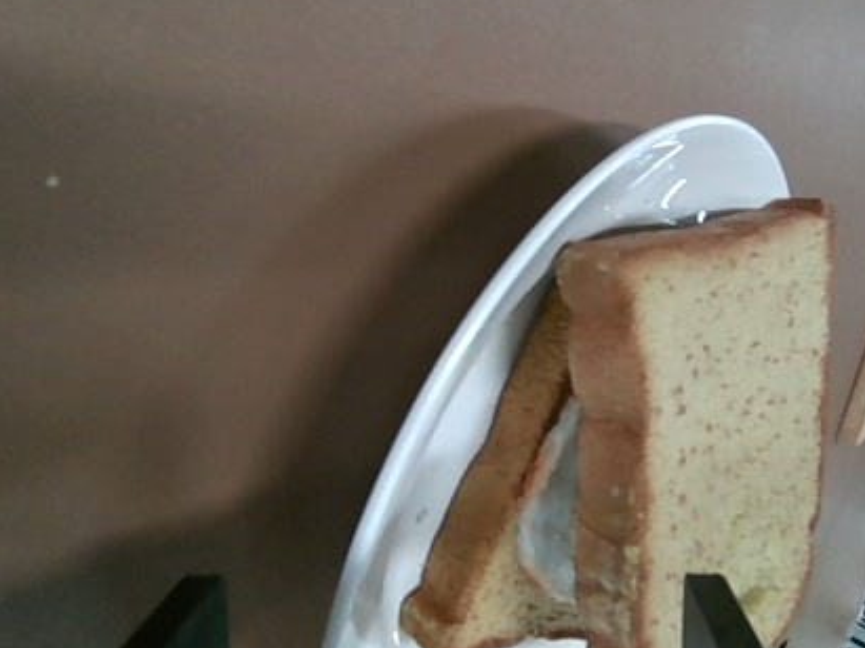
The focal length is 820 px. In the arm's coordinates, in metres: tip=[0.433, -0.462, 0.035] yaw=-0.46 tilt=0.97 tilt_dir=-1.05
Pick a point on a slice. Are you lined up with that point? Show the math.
Slice: at (699, 325)
Spot straight below the gripper: (330, 506)
Gap right in the image ≈ 0.078 m
Gap up in the image ≈ 0.027 m
Image right, in the arm's axes = (cos(yaw), sin(yaw)) = (cos(-0.46), sin(-0.46)) = (0.896, -0.444)
Image up, in the arm's axes = (-sin(yaw), cos(yaw)) = (0.444, 0.896)
Move = gap right × image right + gap up × image up = 0.078 × (0.896, -0.444) + 0.027 × (0.444, 0.896) = (0.082, -0.010) m
Goal = tip + move = (0.433, -0.462) + (0.082, -0.010) = (0.515, -0.472) m
Length of the move = √(0.082² + (-0.010)²) = 0.083 m
Lined up (within 0.02 m)? 0.083 ≥ 0.02, so no
